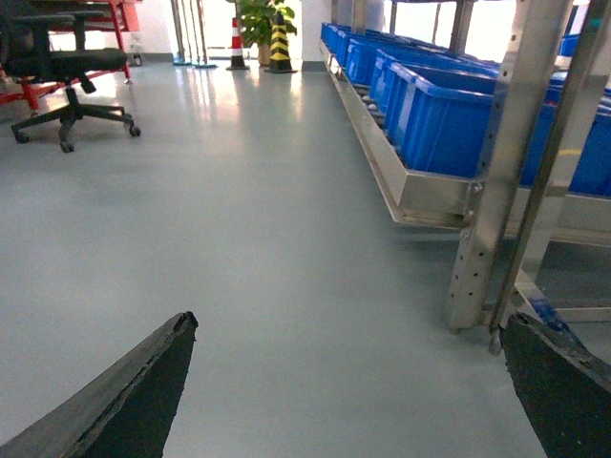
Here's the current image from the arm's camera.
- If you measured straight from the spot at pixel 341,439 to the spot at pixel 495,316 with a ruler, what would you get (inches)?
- It comes to 16.1 inches.
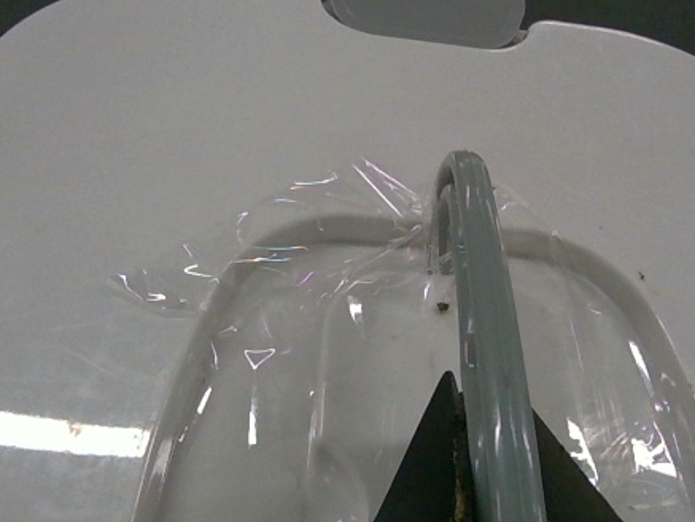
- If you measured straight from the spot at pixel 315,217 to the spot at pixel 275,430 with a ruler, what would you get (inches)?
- It comes to 2.0 inches.
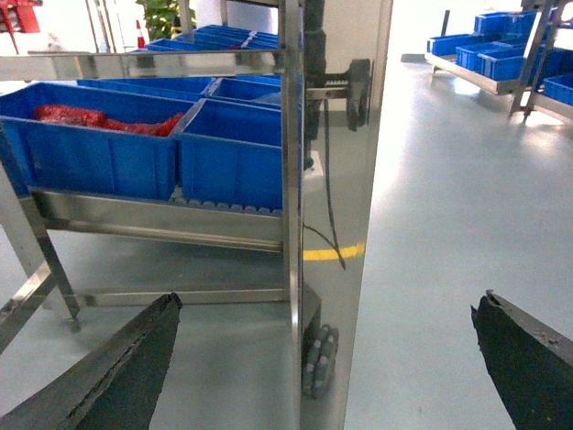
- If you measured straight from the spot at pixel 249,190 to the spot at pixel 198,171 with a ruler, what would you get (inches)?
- It comes to 5.2 inches.
